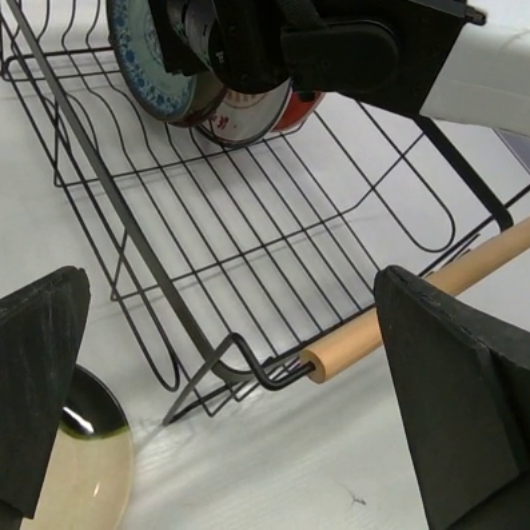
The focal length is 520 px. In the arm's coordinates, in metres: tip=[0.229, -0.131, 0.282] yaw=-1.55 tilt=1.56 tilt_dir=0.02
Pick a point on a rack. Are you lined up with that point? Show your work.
Rack: at (235, 255)
Spot straight below the gripper: (104, 477)
Offset right in the image ≈ 0.090 m
Offset up in the image ≈ 0.202 m
Image right, in the arm's axes = (cos(yaw), sin(yaw)) = (cos(-1.55), sin(-1.55)) = (0.021, -1.000)
Image up, in the arm's axes = (-sin(yaw), cos(yaw)) = (1.000, 0.021)
Move = offset right * image right + offset up * image up = 0.090 * (0.021, -1.000) + 0.202 * (1.000, 0.021) = (0.204, -0.086) m
New position = tip + move = (0.229, -0.131) + (0.204, -0.086) = (0.433, -0.217) m
Length of the move = sqrt(0.204^2 + (-0.086)^2) = 0.221 m
Lined up (within 0.02 m)? 0.221 >= 0.02, so no
